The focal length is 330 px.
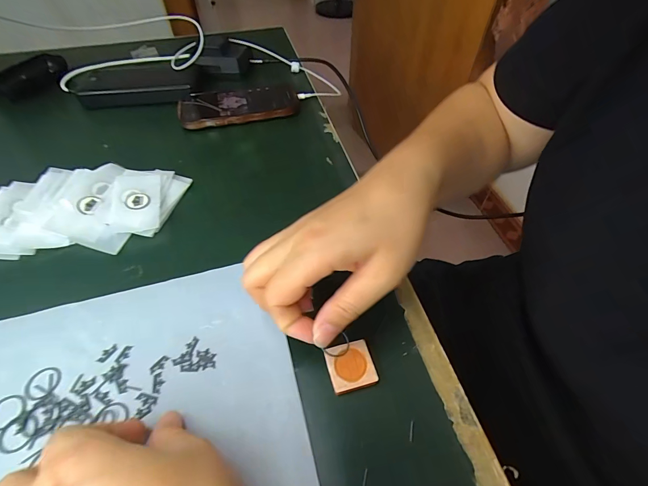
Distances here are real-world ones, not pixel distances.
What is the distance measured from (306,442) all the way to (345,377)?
0.142 feet

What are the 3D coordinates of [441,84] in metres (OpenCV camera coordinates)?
(0.383, -0.516, 1.081)

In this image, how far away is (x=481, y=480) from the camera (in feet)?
0.61

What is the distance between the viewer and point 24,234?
0.924ft

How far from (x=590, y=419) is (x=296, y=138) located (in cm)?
36.4

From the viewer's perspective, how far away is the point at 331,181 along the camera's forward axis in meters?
0.36

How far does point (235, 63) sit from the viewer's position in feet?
1.59

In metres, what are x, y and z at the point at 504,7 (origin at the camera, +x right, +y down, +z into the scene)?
(0.424, -0.554, 0.782)

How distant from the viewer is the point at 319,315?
20.6 cm

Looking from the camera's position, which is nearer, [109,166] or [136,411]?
[136,411]

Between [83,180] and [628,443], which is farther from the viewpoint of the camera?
[83,180]

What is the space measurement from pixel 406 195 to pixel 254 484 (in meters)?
0.19

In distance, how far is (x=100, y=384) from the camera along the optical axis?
21.9 centimetres

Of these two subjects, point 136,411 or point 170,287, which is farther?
point 170,287

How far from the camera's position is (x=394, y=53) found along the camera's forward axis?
1.15 metres

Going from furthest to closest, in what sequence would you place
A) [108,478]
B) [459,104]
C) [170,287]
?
[459,104]
[170,287]
[108,478]

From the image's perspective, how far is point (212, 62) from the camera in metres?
0.48

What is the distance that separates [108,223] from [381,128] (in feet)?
3.40

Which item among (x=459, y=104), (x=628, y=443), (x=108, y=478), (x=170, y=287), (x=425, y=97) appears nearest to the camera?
(x=108, y=478)

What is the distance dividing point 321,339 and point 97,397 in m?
0.15

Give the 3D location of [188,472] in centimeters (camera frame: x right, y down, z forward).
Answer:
(-5.2, 8.8, 12.8)

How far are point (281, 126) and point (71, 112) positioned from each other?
28.8cm

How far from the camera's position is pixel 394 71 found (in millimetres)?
1214
